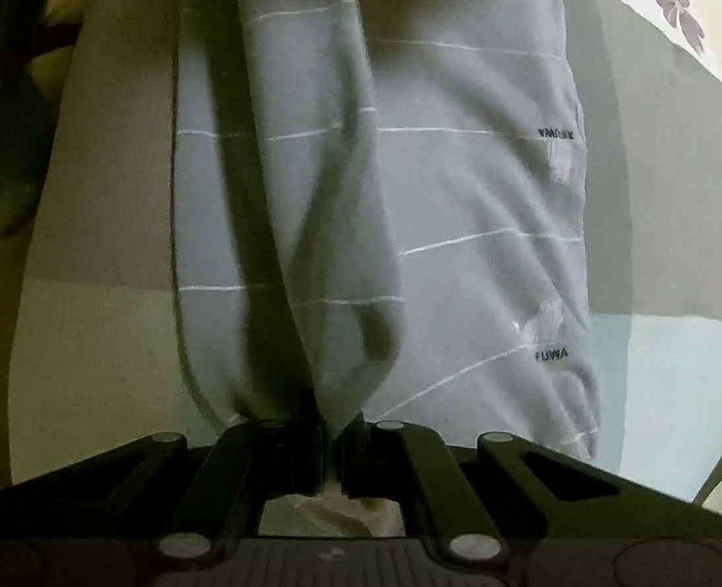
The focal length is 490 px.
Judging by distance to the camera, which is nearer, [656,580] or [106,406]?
[656,580]

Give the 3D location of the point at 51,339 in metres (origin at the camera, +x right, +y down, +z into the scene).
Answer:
(-0.103, 0.016, 0.139)

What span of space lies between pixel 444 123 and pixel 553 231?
0.201 feet

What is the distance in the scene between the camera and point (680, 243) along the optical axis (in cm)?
29.2

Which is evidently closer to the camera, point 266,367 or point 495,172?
point 266,367

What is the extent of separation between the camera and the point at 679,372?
0.285 meters

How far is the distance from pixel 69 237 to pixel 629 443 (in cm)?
30.6

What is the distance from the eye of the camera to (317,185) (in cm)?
14.3

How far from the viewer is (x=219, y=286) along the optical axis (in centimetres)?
15.1

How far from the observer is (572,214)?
0.632 ft

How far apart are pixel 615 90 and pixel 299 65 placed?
235 mm

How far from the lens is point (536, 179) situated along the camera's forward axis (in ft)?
0.601

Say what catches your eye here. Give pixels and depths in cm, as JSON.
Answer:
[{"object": "bed sheet", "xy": [678, 364], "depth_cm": 28.5}]

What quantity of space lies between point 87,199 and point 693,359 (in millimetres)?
376

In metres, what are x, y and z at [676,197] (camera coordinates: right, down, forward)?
(0.227, -0.067, 0.294)

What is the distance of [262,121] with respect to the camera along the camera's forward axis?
140 millimetres

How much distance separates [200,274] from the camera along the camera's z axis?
0.501 ft

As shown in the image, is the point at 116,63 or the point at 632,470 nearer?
the point at 116,63
